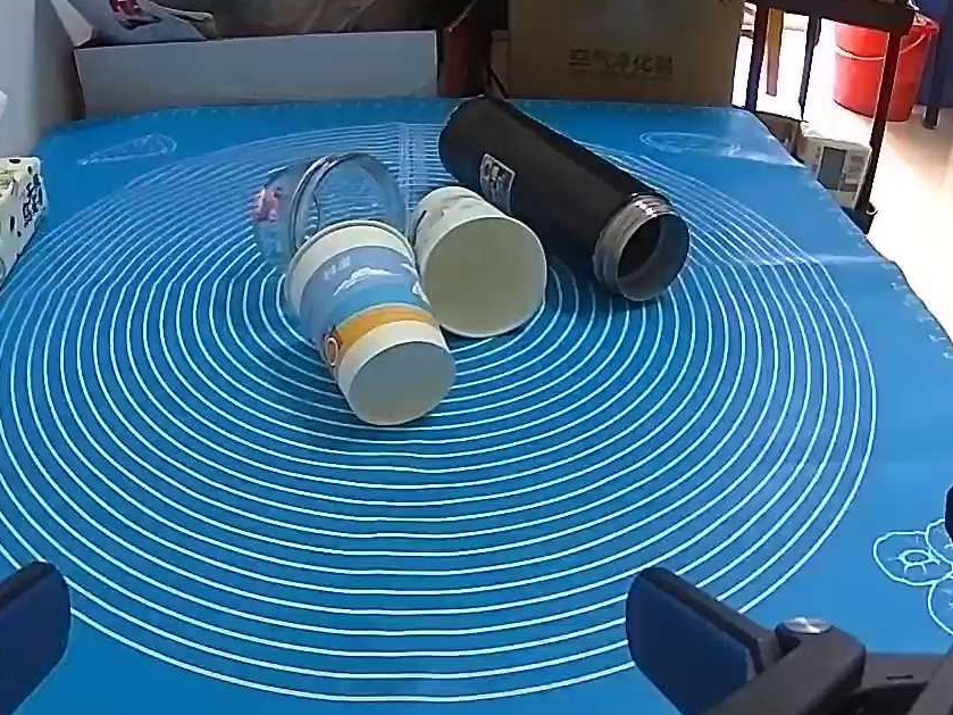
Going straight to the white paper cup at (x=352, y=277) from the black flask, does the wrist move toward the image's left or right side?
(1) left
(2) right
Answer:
1
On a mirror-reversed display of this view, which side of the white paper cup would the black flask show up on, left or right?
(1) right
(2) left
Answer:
2
